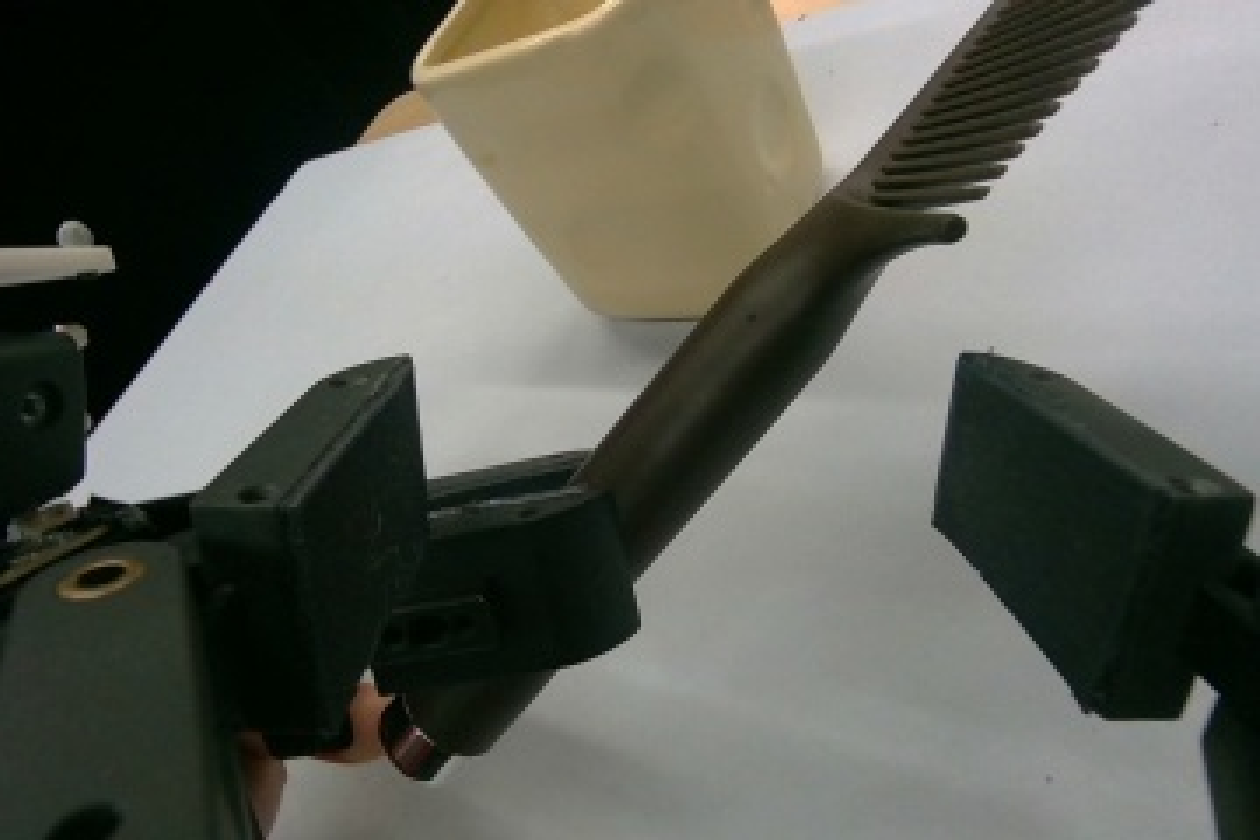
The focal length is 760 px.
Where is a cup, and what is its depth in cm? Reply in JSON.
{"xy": [617, 103], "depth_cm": 19.3}
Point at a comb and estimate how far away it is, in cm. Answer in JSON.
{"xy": [736, 376], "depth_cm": 10.7}
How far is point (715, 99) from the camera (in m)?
0.20
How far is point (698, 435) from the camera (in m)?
0.11
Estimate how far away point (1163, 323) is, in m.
0.19
